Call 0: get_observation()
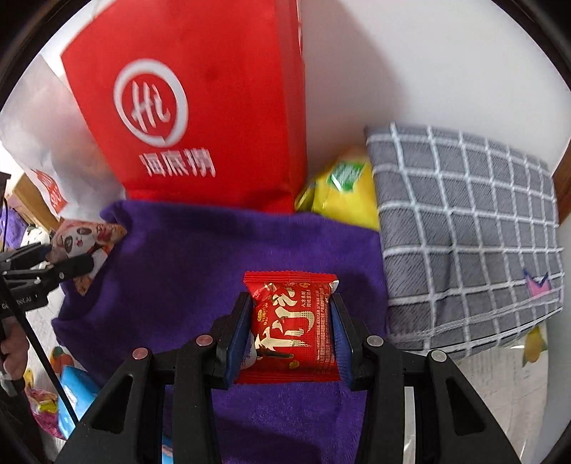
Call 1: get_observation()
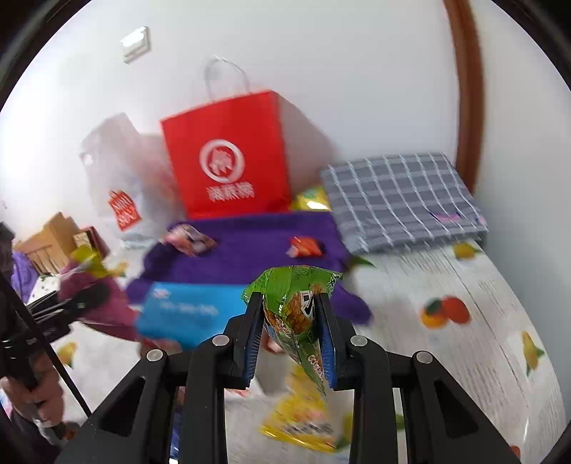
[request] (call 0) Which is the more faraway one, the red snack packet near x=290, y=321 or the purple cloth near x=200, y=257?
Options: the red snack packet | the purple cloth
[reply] the purple cloth
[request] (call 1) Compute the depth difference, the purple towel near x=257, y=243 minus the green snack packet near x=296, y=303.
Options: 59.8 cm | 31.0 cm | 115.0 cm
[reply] 31.0 cm
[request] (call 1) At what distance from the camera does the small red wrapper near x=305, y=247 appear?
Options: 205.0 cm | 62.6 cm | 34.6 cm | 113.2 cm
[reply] 34.6 cm
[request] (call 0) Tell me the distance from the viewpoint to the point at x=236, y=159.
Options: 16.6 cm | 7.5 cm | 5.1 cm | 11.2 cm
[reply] 16.6 cm
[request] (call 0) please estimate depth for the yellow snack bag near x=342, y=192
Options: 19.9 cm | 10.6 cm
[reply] 19.9 cm
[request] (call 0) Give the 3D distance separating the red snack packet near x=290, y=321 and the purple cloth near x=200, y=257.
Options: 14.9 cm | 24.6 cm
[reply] 14.9 cm
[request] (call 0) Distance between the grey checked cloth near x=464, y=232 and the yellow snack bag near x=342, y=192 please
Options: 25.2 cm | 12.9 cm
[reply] 12.9 cm
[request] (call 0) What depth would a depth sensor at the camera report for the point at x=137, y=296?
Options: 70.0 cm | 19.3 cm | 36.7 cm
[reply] 19.3 cm
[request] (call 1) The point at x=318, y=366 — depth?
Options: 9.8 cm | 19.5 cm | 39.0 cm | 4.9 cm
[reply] 9.8 cm
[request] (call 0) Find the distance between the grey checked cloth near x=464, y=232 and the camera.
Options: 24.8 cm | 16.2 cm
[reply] 16.2 cm
